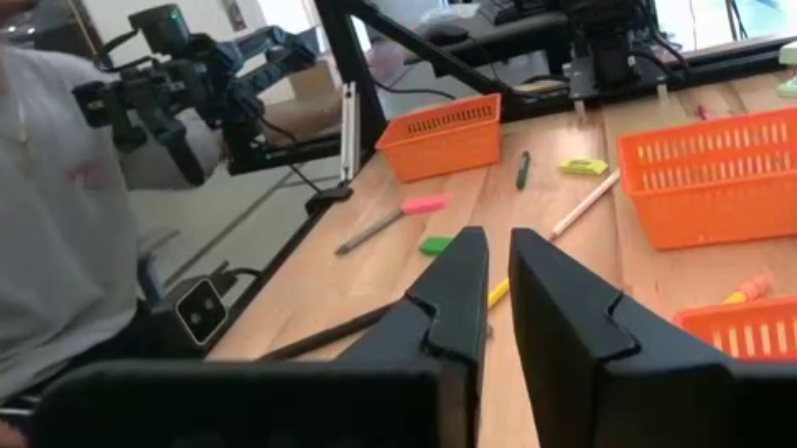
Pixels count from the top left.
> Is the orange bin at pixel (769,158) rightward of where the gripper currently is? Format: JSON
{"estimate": true}
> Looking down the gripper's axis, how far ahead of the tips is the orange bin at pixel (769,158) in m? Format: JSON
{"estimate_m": 0.316}
